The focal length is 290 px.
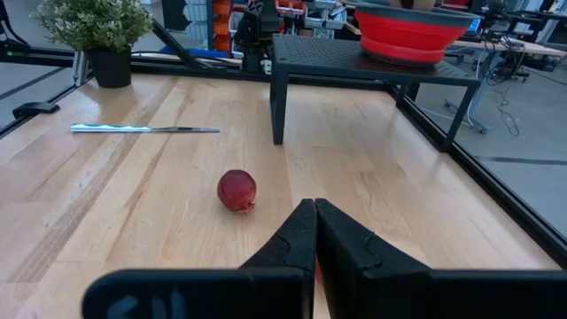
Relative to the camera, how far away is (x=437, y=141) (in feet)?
1.78

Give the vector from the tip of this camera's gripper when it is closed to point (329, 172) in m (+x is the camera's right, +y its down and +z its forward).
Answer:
(0.057, -0.001, 0.323)

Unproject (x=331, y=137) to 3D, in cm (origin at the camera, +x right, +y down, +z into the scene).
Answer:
(8.6, -4.2, 52.5)

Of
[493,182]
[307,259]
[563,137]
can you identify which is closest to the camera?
[307,259]

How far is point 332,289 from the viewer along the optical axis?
3.07 inches

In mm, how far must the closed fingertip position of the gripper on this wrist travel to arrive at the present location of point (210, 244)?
222

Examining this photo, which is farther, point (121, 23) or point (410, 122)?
point (410, 122)

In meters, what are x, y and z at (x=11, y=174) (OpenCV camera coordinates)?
(-0.343, 0.017, 0.355)

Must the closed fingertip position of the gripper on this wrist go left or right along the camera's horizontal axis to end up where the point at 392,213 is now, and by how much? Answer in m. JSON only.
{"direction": "right", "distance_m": 0.129}

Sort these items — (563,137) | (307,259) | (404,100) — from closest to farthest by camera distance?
(307,259) → (404,100) → (563,137)

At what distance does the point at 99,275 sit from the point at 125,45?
0.46 m

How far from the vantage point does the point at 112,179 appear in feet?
1.21

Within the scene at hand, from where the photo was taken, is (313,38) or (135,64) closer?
(313,38)

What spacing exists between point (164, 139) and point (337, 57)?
1.017 feet

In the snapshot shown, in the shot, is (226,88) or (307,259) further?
(226,88)

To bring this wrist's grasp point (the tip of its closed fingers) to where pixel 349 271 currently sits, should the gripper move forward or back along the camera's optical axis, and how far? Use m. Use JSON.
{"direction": "back", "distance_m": 0.046}

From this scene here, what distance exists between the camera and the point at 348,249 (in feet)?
0.21

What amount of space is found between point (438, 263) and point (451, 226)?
0.239ft

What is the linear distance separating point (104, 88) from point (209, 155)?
0.35m

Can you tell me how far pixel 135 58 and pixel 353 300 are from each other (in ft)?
2.69

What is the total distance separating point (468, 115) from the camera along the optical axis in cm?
282.2

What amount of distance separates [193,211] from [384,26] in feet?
1.24

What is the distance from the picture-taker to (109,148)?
1.390ft

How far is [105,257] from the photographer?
10.78 inches

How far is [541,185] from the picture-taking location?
2.02 metres

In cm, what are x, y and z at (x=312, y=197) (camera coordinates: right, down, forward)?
(3.7, 4.9, 38.2)

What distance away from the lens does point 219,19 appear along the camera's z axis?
249.5 centimetres
